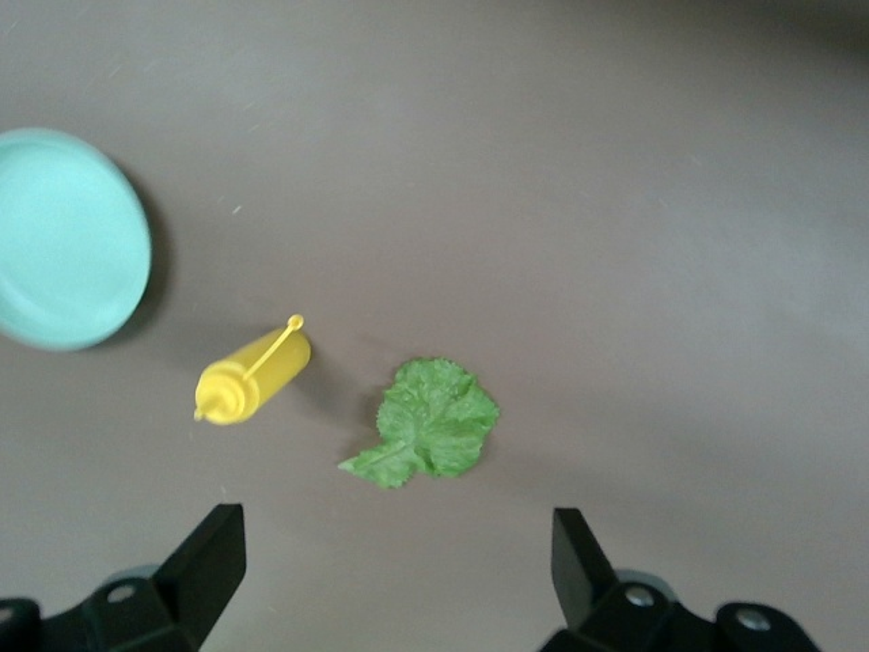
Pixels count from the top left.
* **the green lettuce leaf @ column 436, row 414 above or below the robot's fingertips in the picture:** above
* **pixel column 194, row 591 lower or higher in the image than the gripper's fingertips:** lower
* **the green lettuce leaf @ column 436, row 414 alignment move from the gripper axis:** right 1.3 cm; down 6.7 cm
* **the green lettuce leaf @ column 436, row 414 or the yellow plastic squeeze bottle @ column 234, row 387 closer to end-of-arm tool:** the yellow plastic squeeze bottle
